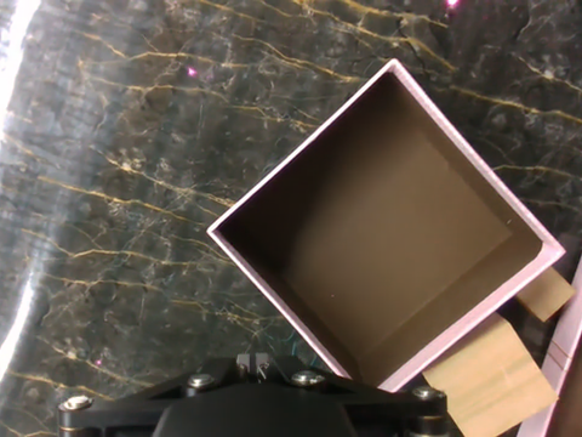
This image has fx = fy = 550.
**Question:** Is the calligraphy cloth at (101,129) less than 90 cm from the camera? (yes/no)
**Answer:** I'd need a view that shows the calligraphy cloth, and this one doesn't.

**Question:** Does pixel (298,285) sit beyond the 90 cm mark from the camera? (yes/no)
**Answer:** no

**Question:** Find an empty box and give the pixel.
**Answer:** (404,231)

